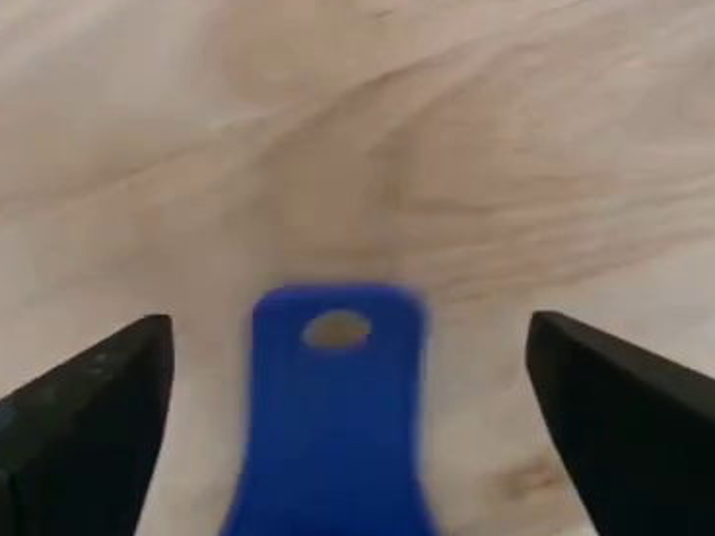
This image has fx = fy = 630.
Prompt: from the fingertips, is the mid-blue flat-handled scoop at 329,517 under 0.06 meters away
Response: Yes.

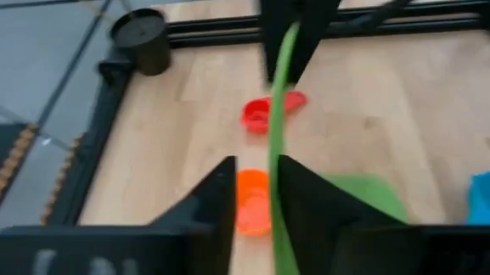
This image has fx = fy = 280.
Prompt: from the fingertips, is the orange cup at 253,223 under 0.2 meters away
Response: No.

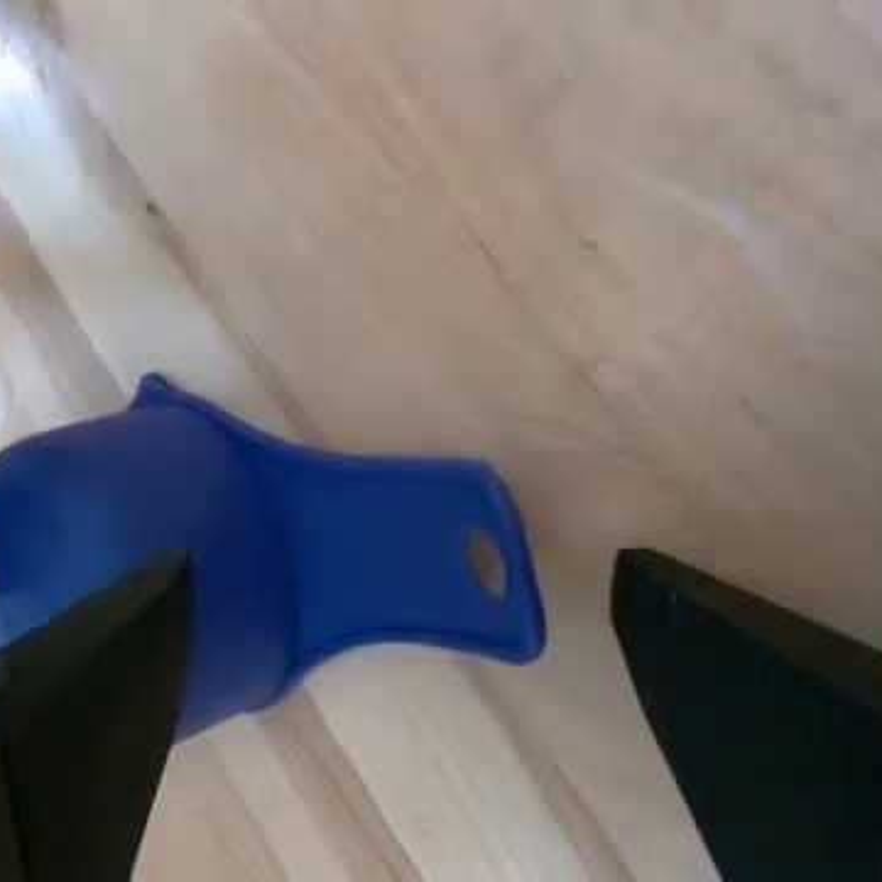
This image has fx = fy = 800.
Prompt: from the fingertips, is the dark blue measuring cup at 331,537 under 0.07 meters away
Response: Yes.

